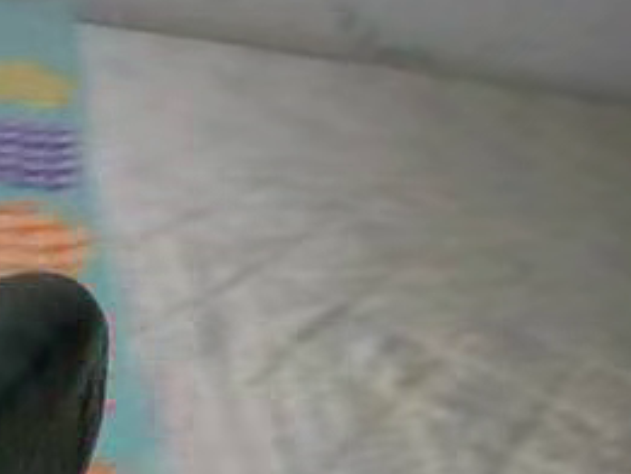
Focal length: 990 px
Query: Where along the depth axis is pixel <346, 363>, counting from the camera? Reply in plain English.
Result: The depth is 0.804 m.
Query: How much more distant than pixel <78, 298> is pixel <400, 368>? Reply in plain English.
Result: It's 0.718 m farther away.
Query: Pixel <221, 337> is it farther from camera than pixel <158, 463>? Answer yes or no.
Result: yes
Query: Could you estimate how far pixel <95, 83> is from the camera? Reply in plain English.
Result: 1.180 m from the camera.
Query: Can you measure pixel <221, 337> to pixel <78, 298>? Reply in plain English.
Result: Somewhere around 0.707 m.
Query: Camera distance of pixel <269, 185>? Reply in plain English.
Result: Its depth is about 1.057 m.
